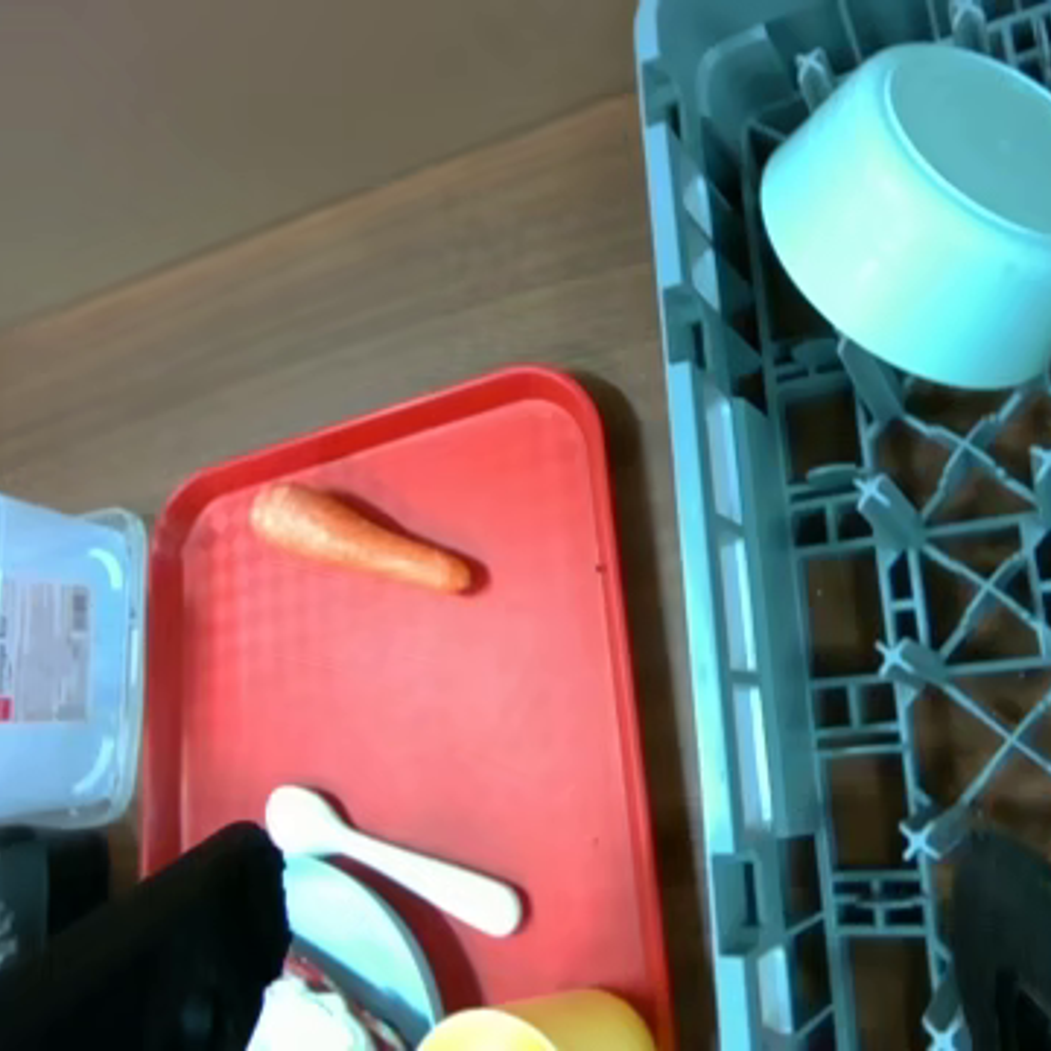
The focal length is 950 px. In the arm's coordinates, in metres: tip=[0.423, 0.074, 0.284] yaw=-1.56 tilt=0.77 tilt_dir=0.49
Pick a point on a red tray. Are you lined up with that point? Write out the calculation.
Red tray: at (436, 705)
Where the gripper would land if lowered vertically: (935, 784)
Gap right in the image ≈ -0.229 m
Gap up in the image ≈ 0.033 m
Image right, in the arm's axes = (cos(yaw), sin(yaw)) = (cos(-1.56), sin(-1.56)) = (0.011, -1.000)
Image up, in the arm's axes = (-sin(yaw), cos(yaw)) = (1.000, 0.011)
Move = gap right × image right + gap up × image up = -0.229 × (0.011, -1.000) + 0.033 × (1.000, 0.011) = (0.030, 0.229) m
Goal = tip + move = (0.423, 0.074) + (0.030, 0.229) = (0.453, 0.303) m
Distance to move = √(0.030² + 0.229²) = 0.231 m
Lined up (within 0.02 m)? 0.231 ≥ 0.02, so no
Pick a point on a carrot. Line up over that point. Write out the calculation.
Carrot: at (308, 524)
Where the gripper would land if lowered vertically: (935, 784)
Gap right in the image ≈ -0.289 m
Gap up in the image ≈ 0.121 m
Image right, in the arm's axes = (cos(yaw), sin(yaw)) = (cos(-1.56), sin(-1.56)) = (0.011, -1.000)
Image up, in the arm's axes = (-sin(yaw), cos(yaw)) = (1.000, 0.011)
Move = gap right × image right + gap up × image up = -0.289 × (0.011, -1.000) + 0.121 × (1.000, 0.011) = (0.118, 0.290) m
Goal = tip + move = (0.423, 0.074) + (0.118, 0.290) = (0.541, 0.364) m
Distance to move = √(0.118² + 0.290²) = 0.313 m
Lined up already (within 0.02 m)? 0.313 ≥ 0.02, so no
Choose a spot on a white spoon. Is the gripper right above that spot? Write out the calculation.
White spoon: at (308, 827)
Where the gripper would land if lowered vertically: (935, 784)
Gap right in the image ≈ -0.299 m
Gap up in the image ≈ -0.026 m
Image right, in the arm's axes = (cos(yaw), sin(yaw)) = (cos(-1.56), sin(-1.56)) = (0.011, -1.000)
Image up, in the arm's axes = (-sin(yaw), cos(yaw)) = (1.000, 0.011)
Move = gap right × image right + gap up × image up = -0.299 × (0.011, -1.000) + (-0.026) × (1.000, 0.011) = (-0.029, 0.299) m
Goal = tip + move = (0.423, 0.074) + (-0.029, 0.299) = (0.394, 0.373) m
Distance to move = √((-0.029)² + 0.299²) = 0.300 m
Lined up (within 0.02 m)? 0.300 ≥ 0.02, so no
